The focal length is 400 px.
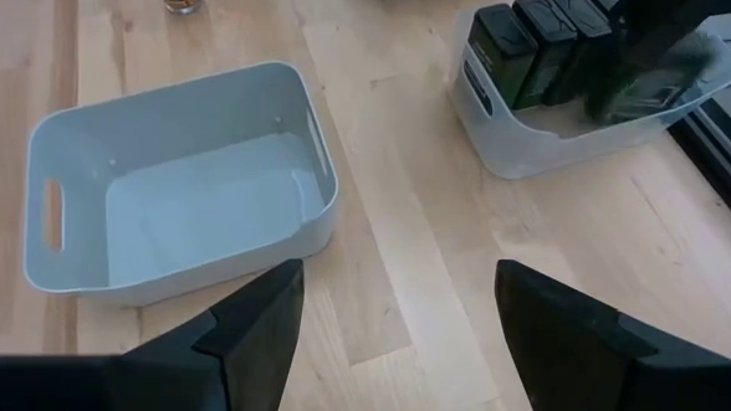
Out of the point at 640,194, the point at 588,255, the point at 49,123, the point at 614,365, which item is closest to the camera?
the point at 614,365

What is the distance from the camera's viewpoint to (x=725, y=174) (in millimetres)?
340

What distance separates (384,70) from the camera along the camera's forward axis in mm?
410

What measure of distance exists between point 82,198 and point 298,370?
21.2 cm

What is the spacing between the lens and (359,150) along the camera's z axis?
0.367m

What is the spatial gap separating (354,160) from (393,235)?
0.259 ft

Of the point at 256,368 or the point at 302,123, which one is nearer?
the point at 256,368

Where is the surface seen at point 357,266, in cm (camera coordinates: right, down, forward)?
(-0.7, 4.8, 31.9)

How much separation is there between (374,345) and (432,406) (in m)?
0.056

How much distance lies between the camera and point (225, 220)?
33.4 centimetres

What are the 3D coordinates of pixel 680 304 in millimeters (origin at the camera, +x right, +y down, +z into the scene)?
(241, 76, 307)

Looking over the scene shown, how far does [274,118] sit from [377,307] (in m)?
0.185

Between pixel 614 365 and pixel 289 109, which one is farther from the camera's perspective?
pixel 289 109

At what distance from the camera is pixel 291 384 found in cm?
28.0

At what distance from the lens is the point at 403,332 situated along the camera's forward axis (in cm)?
29.7

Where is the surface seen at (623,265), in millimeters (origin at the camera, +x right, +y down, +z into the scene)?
(206, 48, 321)

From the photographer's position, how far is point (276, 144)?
0.366 meters

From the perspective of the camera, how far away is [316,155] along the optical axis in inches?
13.19

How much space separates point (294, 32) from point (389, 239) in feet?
0.844

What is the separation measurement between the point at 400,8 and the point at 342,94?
0.463 ft

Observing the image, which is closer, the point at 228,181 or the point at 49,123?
the point at 49,123

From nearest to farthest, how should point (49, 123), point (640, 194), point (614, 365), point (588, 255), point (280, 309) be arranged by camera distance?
point (614, 365) → point (280, 309) → point (49, 123) → point (588, 255) → point (640, 194)

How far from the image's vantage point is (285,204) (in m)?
0.341
